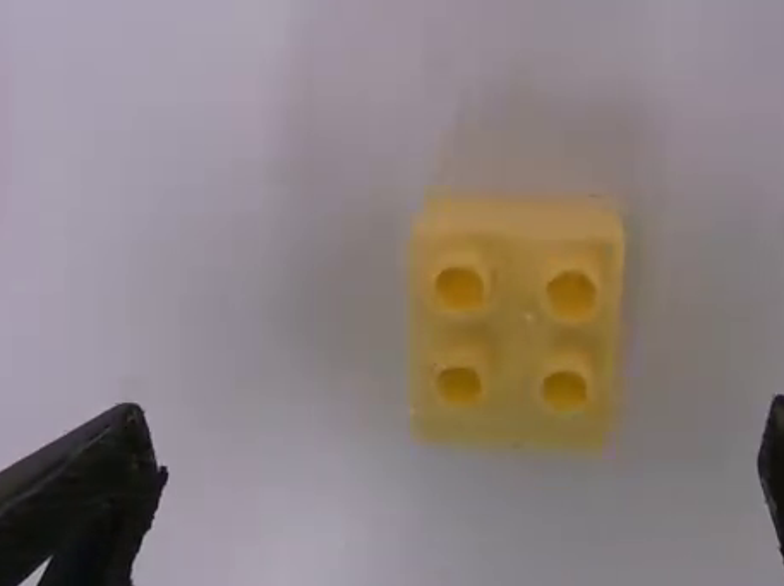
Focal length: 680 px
Question: gripper to the loose yellow block move?? left right up down fwd back
Answer: 0.3 inches to the right, 0.5 inches up, 0.4 inches forward.

